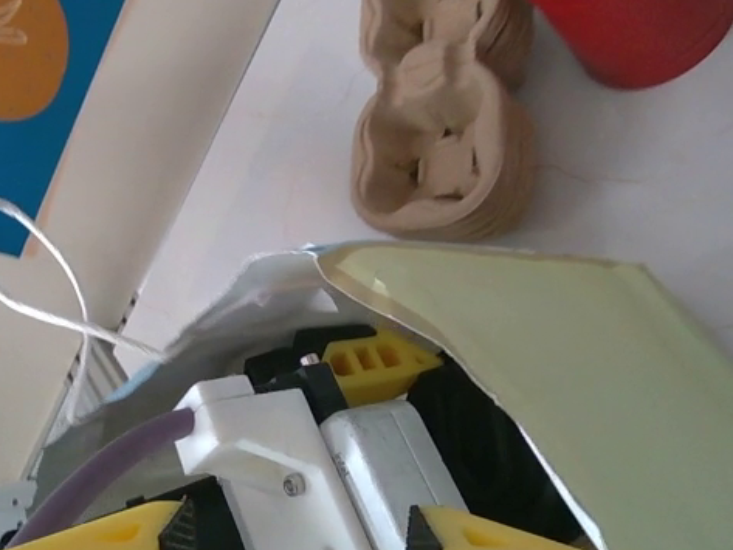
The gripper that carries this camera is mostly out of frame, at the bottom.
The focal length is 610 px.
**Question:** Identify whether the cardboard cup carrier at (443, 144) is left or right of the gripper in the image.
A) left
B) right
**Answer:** B) right

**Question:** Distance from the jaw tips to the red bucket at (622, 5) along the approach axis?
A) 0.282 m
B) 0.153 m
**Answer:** A) 0.282 m

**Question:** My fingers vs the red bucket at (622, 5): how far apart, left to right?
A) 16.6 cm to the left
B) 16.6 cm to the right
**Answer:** B) 16.6 cm to the right

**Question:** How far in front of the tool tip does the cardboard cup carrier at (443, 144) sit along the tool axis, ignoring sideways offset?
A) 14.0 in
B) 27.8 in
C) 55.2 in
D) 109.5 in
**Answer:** A) 14.0 in

